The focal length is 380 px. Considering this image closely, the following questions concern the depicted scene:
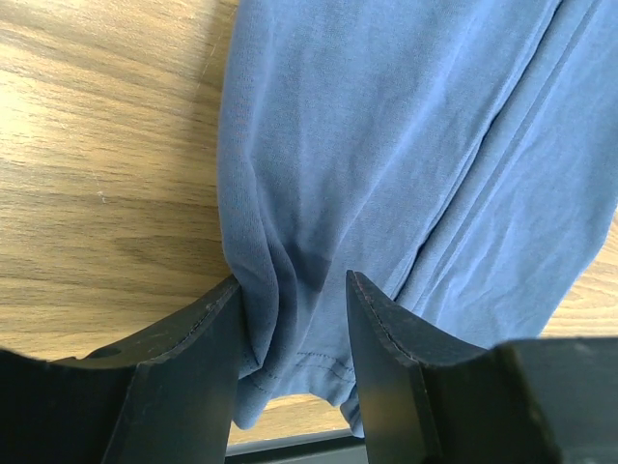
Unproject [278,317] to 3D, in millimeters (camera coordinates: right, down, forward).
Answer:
(-14, 33, 156)

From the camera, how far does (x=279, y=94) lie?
122 millimetres

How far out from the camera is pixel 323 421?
8.76 inches

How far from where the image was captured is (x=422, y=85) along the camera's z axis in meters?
0.14

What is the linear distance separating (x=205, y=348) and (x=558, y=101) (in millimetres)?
192

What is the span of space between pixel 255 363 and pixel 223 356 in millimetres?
51

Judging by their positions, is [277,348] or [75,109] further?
[277,348]

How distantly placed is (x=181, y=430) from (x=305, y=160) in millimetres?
93

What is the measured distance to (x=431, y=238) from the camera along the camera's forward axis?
0.18 metres

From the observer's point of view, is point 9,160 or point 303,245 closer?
point 9,160

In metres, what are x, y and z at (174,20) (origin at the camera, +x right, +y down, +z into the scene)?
(-0.038, -0.059, 0.102)

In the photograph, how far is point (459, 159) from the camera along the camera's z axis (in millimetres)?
164

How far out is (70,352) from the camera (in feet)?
0.45

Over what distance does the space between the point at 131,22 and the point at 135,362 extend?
0.09 meters

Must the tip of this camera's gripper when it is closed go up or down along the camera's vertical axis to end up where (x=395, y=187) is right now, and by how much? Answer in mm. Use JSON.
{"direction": "up", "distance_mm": 37}

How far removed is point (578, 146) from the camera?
0.20 metres

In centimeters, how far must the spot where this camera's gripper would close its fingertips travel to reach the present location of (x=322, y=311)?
3.0

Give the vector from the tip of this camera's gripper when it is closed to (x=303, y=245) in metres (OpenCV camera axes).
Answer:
(0.003, -0.013, 0.002)

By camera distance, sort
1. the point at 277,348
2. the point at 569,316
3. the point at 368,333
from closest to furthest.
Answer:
the point at 368,333 < the point at 277,348 < the point at 569,316

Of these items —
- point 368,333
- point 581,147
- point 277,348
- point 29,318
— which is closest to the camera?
point 368,333

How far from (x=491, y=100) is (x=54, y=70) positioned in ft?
0.51

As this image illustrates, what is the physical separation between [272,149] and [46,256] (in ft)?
0.26

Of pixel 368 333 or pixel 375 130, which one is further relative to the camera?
pixel 375 130

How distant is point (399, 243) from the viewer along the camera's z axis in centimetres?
17.1

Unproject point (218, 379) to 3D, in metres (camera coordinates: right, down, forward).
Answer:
(-0.026, 0.039, 0.104)

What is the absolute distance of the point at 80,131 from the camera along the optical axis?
10.6 centimetres

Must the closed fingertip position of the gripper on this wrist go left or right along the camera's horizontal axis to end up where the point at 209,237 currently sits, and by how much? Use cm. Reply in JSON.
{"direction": "left", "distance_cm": 3.1}
